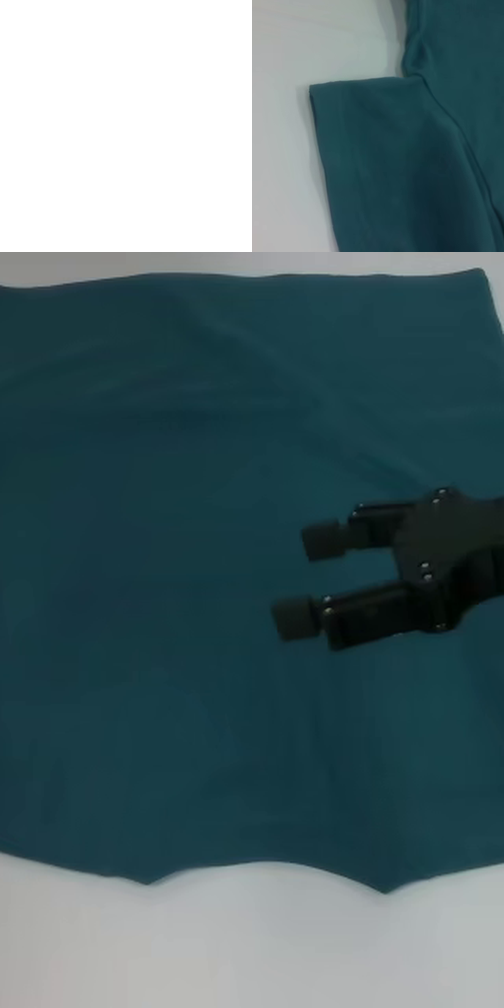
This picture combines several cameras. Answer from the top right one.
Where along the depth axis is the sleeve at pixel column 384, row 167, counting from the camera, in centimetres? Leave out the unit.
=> 25.9
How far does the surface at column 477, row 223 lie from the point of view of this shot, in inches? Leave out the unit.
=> 9.7
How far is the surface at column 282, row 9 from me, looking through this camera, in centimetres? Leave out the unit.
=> 31.5
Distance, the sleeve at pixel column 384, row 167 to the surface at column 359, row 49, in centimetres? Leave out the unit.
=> 10.3
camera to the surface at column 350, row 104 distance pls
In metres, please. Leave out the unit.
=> 0.281
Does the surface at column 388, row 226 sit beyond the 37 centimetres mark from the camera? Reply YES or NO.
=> NO
